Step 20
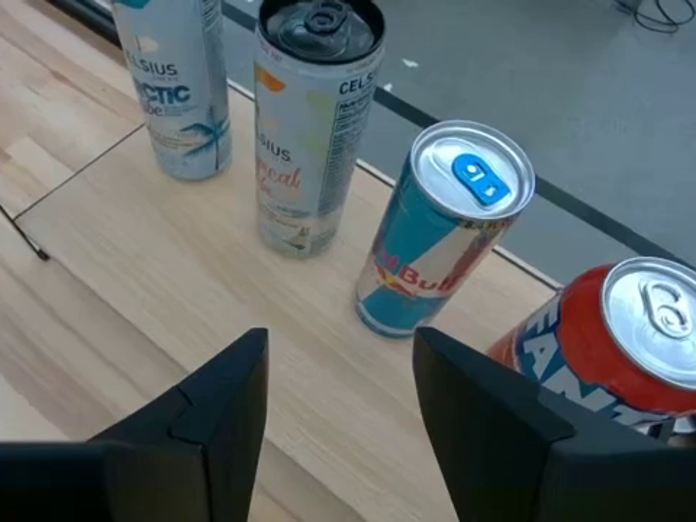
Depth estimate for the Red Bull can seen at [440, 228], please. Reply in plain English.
In this image, the depth of the Red Bull can seen at [440, 228] is roughly 7.7 inches.

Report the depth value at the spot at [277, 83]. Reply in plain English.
The range from the camera to the spot at [277, 83] is 7.8 inches.

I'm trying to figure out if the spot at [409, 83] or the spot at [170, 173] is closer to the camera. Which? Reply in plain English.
Of the spot at [409, 83] and the spot at [170, 173], nearest the camera position is the spot at [170, 173].

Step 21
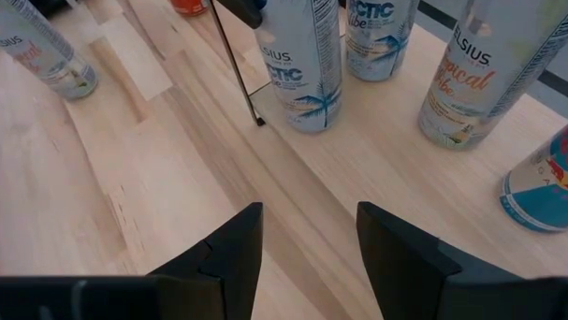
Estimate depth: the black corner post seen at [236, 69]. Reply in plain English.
The depth at the black corner post seen at [236, 69] is 9.6 inches.

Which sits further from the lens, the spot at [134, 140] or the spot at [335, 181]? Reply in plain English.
Of the spot at [335, 181] and the spot at [134, 140], the more distant from the viewpoint is the spot at [134, 140].

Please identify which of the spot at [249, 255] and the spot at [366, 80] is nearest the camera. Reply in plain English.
Comparing the spot at [249, 255] and the spot at [366, 80], the smaller distance from the camera belongs to the spot at [249, 255].

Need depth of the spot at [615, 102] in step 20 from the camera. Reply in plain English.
The camera is separated from the spot at [615, 102] in step 20 by 72.1 inches.

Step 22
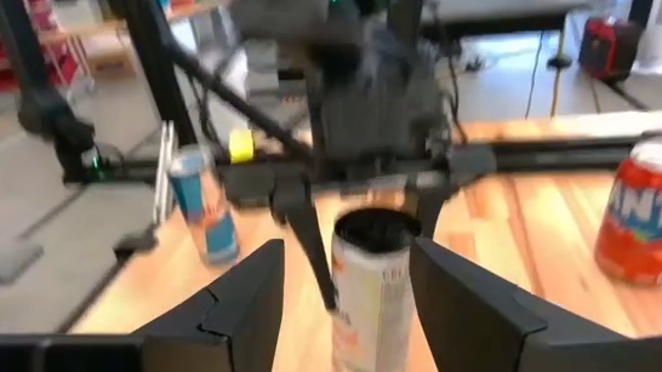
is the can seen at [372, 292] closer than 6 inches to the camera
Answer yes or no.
no

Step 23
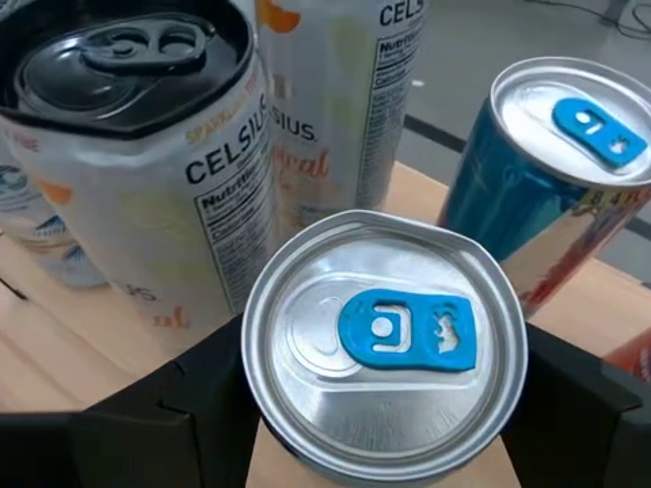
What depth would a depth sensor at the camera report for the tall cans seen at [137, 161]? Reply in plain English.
The z-distance from the camera to the tall cans seen at [137, 161] is 3.4 inches.

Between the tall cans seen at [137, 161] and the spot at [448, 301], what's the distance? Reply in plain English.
The real-world distance between the tall cans seen at [137, 161] and the spot at [448, 301] is approximately 2.6 inches.

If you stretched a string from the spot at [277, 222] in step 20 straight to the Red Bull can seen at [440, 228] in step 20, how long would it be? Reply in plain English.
A string stretched from the spot at [277, 222] in step 20 to the Red Bull can seen at [440, 228] in step 20 would measure 4.8 inches.

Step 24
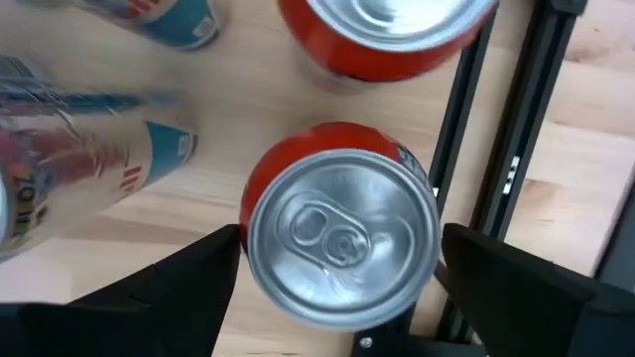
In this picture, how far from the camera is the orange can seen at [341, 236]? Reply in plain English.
Relative to the camera, the orange can seen at [341, 236] sits at a depth of 3.9 inches.

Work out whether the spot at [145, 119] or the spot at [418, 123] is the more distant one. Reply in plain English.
Between the spot at [145, 119] and the spot at [418, 123], the greater distance from the camera belongs to the spot at [418, 123].

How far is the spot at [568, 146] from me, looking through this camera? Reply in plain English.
The distance from the camera to the spot at [568, 146] is 10.0 inches.

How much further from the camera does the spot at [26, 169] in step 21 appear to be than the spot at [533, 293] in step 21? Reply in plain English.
From the camera, the spot at [26, 169] in step 21 is more distant than the spot at [533, 293] in step 21 by 13.0 inches.

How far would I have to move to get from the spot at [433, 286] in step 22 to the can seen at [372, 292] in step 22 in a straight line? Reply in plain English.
Measured point to point, the spot at [433, 286] in step 22 and the can seen at [372, 292] in step 22 are 5.8 inches apart.

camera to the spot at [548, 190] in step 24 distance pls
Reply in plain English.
Relative to the camera, the spot at [548, 190] in step 24 sits at a depth of 10.4 inches.

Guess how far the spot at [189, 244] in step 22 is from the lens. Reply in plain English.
The camera is separated from the spot at [189, 244] in step 22 by 20.2 inches.

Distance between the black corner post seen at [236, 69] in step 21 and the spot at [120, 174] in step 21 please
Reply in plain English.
The 3D distance between the black corner post seen at [236, 69] in step 21 and the spot at [120, 174] in step 21 comes to 8.0 inches.

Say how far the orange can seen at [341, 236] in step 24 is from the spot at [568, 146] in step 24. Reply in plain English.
The orange can seen at [341, 236] in step 24 and the spot at [568, 146] in step 24 sit about 10.0 inches from each other.

